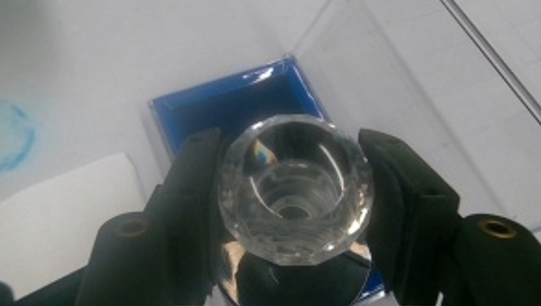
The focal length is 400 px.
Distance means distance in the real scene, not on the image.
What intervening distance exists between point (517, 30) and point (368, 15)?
0.359ft

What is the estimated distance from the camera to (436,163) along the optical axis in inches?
9.21

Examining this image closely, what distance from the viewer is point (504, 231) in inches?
2.81

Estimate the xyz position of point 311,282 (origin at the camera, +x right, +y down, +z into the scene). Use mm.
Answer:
(9, 30, 94)

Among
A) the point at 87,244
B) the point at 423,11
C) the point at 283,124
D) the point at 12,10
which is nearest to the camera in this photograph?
the point at 283,124

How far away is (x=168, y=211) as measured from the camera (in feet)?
0.25

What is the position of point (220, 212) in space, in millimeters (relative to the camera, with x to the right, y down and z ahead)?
(-11, 13, 88)

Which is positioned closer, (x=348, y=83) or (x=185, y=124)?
(x=185, y=124)

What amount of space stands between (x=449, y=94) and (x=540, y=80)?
69 millimetres

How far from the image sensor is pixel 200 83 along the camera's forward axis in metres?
0.24

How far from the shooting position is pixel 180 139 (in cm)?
20.4

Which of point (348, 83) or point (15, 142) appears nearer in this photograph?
point (15, 142)

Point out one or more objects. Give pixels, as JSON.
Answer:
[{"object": "clear knob", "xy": [296, 188]}]

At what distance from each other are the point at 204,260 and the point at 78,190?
0.485ft

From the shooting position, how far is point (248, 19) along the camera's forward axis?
26.1 cm

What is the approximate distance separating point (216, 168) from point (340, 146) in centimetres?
2.9

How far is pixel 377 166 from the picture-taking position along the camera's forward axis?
0.09 meters

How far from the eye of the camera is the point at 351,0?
0.28m
